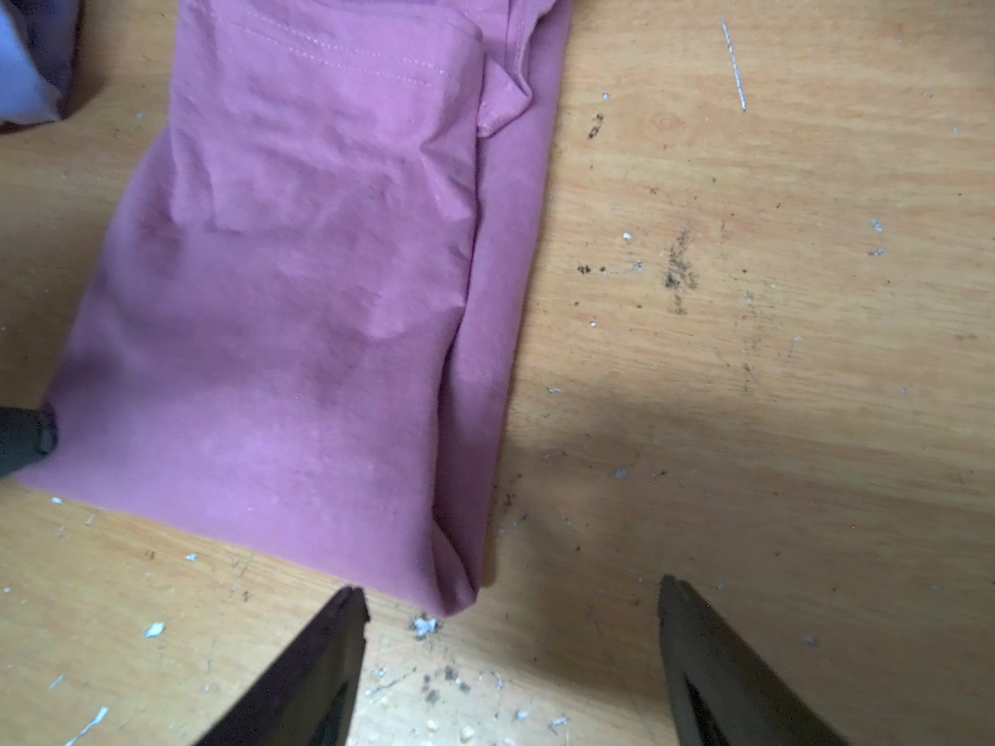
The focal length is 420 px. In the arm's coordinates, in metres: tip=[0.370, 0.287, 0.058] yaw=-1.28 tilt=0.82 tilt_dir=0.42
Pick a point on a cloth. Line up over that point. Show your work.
Cloth: at (277, 397)
Where the gripper would land: (518, 586)
Offset right in the picture ≈ -0.078 m
Offset up in the picture ≈ 0.055 m
Picture right, in the arm's axes = (cos(yaw), sin(yaw)) = (cos(-1.28), sin(-1.28)) = (0.287, -0.958)
Picture up, in the arm's axes = (-sin(yaw), cos(yaw)) = (0.958, 0.287)
Move = offset right * picture right + offset up * picture up = -0.078 * (0.287, -0.958) + 0.055 * (0.958, 0.287) = (0.030, 0.091) m
Goal = tip + move = (0.370, 0.287) + (0.030, 0.091) = (0.400, 0.378) m
Length of the move = sqrt(0.030^2 + 0.091^2) = 0.096 m
Lined up already (within 0.02 m)? 0.096 >= 0.02, so no
